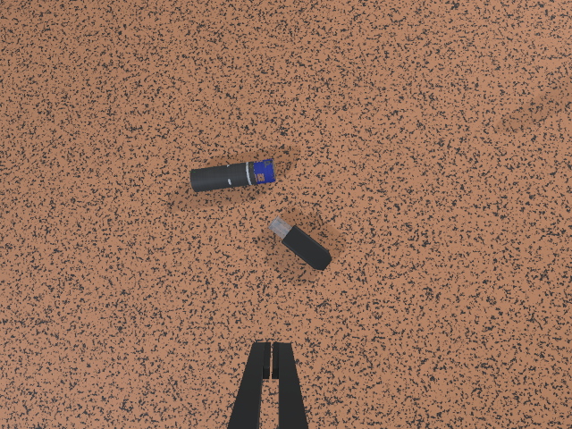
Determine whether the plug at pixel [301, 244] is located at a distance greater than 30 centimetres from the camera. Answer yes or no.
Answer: No
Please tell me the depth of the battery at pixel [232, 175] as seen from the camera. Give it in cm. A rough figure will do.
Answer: Approx. 23 centimetres
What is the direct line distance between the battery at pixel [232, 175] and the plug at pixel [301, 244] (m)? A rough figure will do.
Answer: Approx. 0.07 metres
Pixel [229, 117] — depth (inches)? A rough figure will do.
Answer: Approx. 10 inches
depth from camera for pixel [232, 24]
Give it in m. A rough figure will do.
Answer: Approx. 0.27 metres
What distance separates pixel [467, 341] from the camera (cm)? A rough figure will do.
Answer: Approx. 22 centimetres
